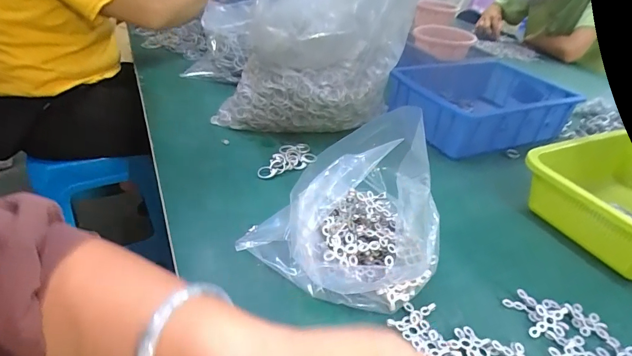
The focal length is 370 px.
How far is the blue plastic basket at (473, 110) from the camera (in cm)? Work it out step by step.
Edges: (389, 108), (583, 98)
Physical span ≈ 36.1 cm
Span in the image = √((583 − 389)² + (108 − 98)²) = 194 px
Distance = focal length × physical span ÷ span in the image = 370 × 36.1 ÷ 194 = 68.9 cm
